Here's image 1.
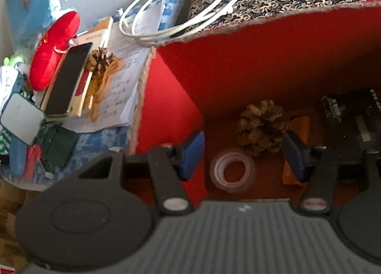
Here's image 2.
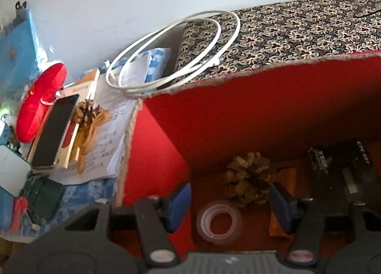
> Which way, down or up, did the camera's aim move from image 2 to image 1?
Down
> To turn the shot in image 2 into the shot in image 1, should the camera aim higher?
No
